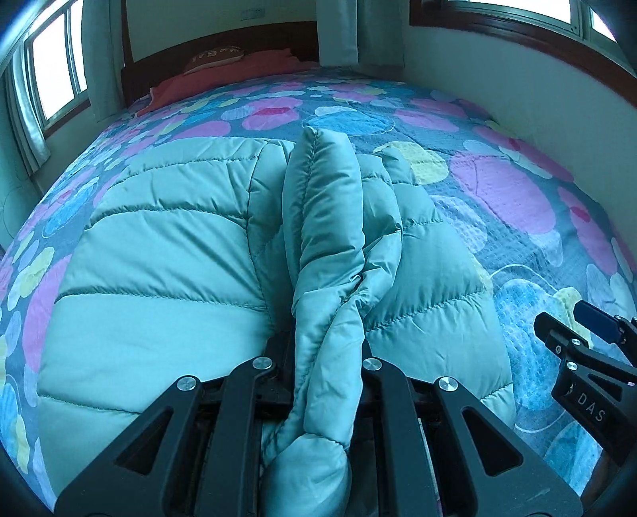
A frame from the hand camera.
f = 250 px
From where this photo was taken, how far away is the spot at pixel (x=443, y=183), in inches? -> I'd estimate 9.8 in.
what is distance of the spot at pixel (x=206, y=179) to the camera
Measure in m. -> Depth: 0.131 m.
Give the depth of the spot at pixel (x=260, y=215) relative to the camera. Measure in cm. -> It's about 12.9 cm away.
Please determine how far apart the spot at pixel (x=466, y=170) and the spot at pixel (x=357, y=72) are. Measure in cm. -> Approximately 103.8 cm.
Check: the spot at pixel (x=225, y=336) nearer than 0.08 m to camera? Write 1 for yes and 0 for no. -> 0
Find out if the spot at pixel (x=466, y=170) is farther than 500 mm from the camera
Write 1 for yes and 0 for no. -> 0
